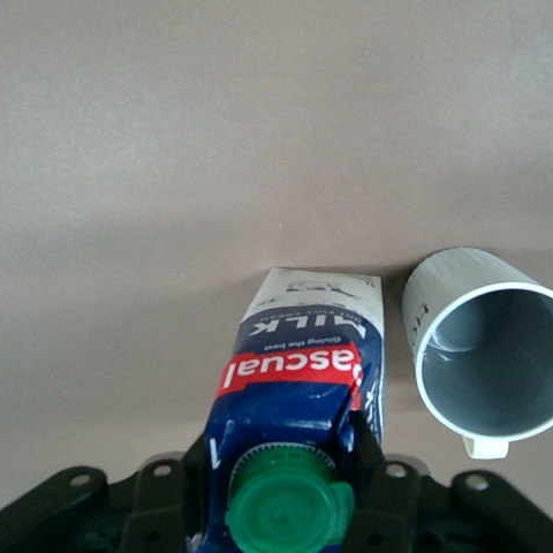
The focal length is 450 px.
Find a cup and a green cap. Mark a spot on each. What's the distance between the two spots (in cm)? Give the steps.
Cup: pixel (504, 348), depth ≈ 28.5 cm
Green cap: pixel (290, 507), depth ≈ 12.2 cm
Gap in the image plane ≈ 12.7 cm
Depth gap = 28.5 − 12.2 = 16.3 cm
Distance = √(gap in the image plane² + depth gap²) = √(12.7² + 16.3²) = 20.7 cm
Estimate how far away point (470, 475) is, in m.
0.114
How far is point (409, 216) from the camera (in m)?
0.289
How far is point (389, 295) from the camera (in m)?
0.304
